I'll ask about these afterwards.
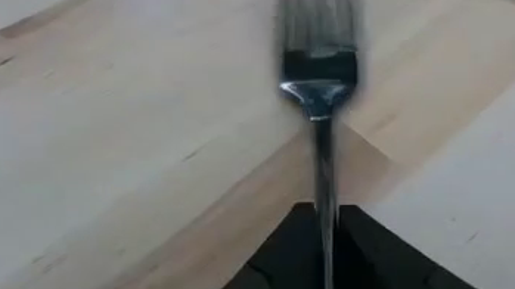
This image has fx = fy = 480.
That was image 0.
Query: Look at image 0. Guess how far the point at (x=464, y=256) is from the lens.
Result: approximately 9.5 cm
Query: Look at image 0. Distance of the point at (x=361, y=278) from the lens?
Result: approximately 7.8 cm
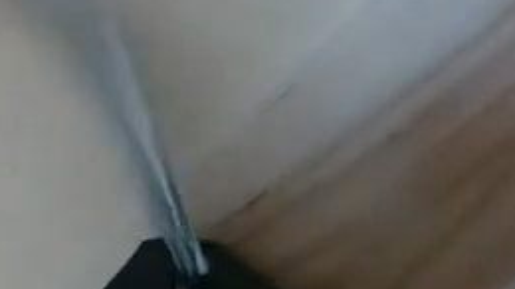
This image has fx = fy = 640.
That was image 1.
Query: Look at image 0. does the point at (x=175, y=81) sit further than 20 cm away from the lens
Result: nope
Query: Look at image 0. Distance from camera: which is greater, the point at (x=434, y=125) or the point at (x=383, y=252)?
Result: the point at (x=434, y=125)
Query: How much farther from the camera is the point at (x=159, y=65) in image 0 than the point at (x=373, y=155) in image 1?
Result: 3.8 cm
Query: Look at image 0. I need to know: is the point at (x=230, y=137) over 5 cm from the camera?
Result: yep
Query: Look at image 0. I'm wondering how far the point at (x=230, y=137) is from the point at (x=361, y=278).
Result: approximately 5.2 cm
